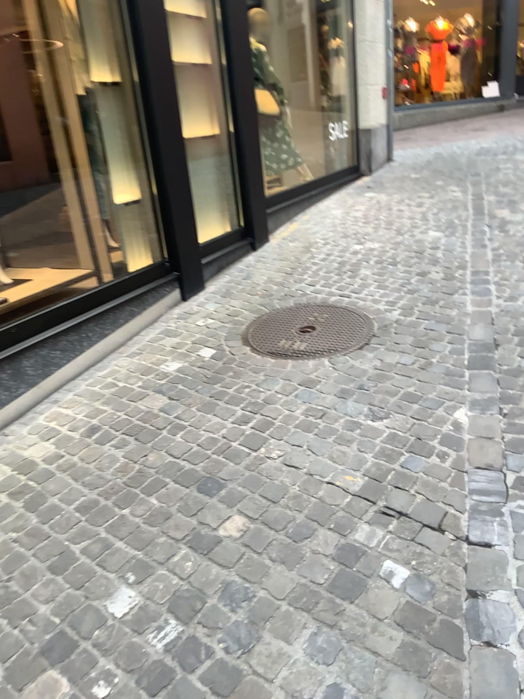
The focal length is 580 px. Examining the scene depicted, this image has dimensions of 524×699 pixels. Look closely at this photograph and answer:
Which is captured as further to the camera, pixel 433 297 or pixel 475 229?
pixel 475 229

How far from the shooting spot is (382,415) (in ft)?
8.16

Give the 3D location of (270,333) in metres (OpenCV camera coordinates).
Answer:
(0.05, -0.05, 3.36)

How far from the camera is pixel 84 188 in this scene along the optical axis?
156 inches

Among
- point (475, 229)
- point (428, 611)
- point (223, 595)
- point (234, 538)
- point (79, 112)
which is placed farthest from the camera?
point (475, 229)

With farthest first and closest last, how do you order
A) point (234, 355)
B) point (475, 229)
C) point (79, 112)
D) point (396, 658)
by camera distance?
1. point (475, 229)
2. point (79, 112)
3. point (234, 355)
4. point (396, 658)

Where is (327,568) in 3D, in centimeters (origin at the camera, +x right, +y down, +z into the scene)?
(20, 69, 177)

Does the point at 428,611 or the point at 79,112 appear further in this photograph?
the point at 79,112

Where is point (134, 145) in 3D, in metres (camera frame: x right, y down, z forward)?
(-0.82, -1.27, 3.72)

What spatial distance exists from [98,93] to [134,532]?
2.94 meters

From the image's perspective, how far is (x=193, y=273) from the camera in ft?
12.7

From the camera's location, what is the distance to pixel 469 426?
7.72 feet

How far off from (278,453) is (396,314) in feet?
4.81

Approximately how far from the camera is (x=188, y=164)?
4.15m

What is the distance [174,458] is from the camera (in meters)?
2.36

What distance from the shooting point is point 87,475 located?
2320 millimetres

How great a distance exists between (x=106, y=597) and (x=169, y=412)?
3.35 ft

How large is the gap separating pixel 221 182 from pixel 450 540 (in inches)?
134

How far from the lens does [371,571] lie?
5.73 ft

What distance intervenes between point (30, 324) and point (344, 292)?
195 centimetres

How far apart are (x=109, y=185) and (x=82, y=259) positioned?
1.76 feet

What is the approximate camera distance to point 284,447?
234 centimetres

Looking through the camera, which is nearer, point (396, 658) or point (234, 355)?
point (396, 658)
